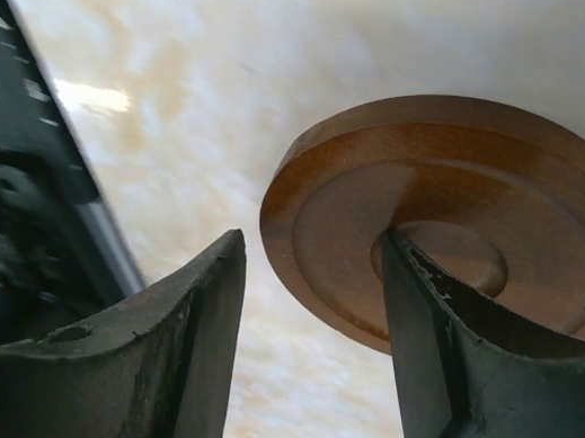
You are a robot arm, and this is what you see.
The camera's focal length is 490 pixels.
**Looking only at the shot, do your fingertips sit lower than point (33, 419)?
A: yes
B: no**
B

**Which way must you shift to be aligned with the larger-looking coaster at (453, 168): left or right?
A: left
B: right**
B

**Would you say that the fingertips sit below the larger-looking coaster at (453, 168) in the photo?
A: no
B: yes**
B

